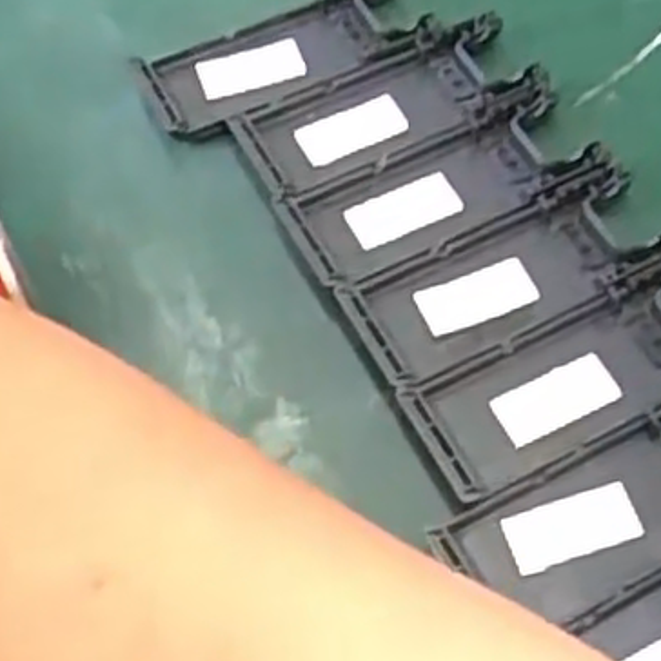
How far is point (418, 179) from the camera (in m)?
0.398
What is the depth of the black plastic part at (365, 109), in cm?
42.2
